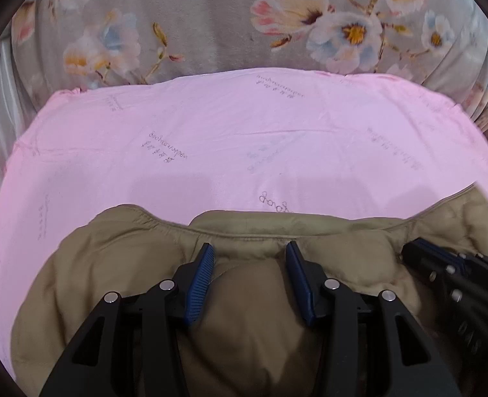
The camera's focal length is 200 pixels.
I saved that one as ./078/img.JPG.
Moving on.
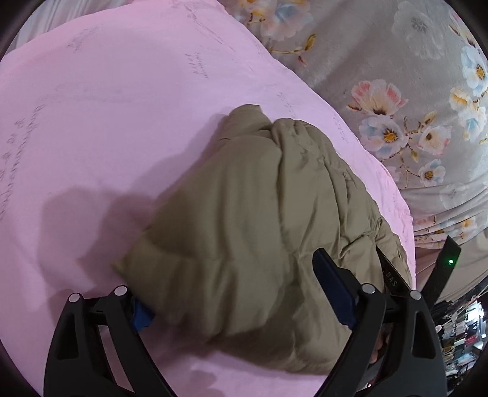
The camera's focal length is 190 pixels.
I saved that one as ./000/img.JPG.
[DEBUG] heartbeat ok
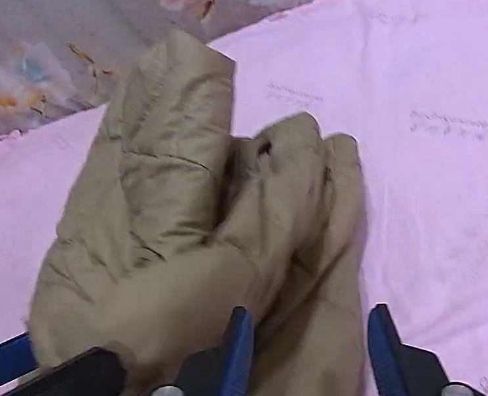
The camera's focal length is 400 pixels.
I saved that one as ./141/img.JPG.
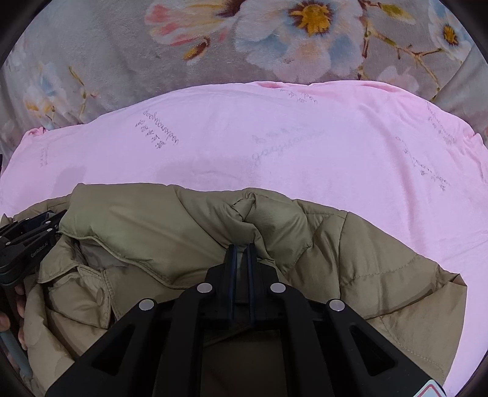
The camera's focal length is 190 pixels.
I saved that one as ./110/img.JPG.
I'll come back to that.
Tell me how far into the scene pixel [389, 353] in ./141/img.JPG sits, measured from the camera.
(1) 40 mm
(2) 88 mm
2

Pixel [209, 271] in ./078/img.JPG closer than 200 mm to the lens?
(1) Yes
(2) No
1

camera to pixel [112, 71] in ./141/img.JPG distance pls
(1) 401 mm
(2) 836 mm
2

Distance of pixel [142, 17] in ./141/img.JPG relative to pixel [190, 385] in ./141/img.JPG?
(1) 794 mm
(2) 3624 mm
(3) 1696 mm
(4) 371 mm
1

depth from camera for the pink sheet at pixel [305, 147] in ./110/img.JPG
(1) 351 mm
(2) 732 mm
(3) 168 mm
3

